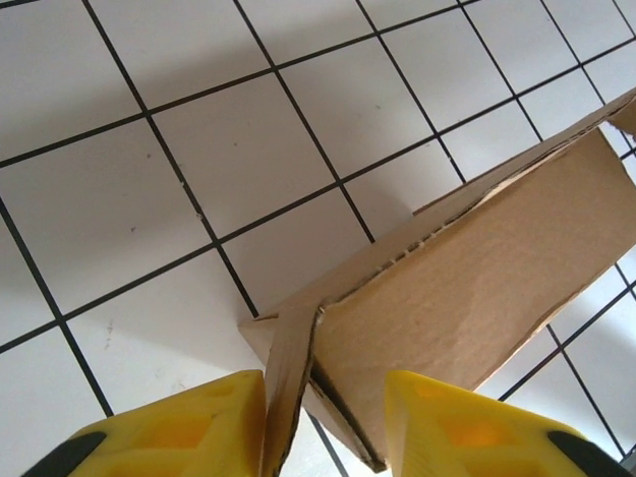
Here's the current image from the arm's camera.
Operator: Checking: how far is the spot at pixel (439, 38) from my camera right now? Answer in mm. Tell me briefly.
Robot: In this image, the depth of the spot at pixel (439, 38) is roughly 357mm.
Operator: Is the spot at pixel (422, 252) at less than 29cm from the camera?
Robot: Yes
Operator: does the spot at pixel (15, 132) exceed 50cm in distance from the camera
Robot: No
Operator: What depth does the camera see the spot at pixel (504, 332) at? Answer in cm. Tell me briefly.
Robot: From the lens, the spot at pixel (504, 332) is about 13cm away.
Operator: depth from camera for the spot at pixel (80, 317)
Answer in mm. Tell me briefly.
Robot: The spot at pixel (80, 317) appears at a camera distance of 234mm.
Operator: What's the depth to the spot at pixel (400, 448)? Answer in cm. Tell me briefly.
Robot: In this image, the depth of the spot at pixel (400, 448) is roughly 7cm.
